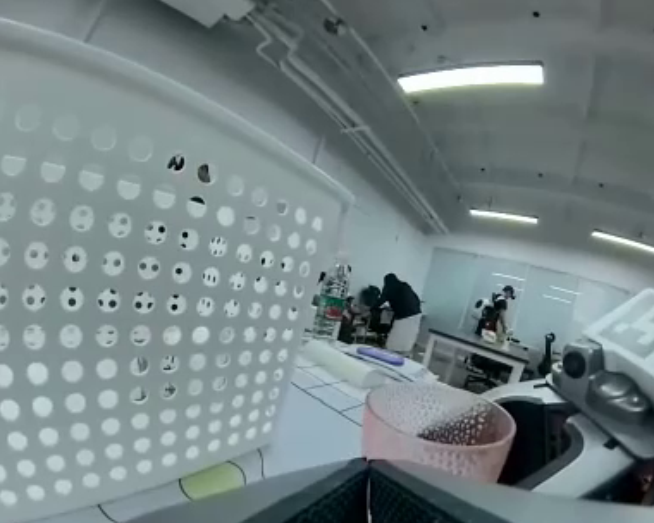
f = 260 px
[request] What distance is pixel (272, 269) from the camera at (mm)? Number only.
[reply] 167
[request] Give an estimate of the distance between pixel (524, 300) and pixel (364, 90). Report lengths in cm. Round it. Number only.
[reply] 458
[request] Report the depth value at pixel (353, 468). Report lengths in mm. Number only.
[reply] 83
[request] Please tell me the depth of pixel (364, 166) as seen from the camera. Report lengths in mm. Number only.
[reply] 4046
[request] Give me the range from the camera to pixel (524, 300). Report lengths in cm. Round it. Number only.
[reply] 422
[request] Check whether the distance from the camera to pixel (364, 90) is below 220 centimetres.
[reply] No
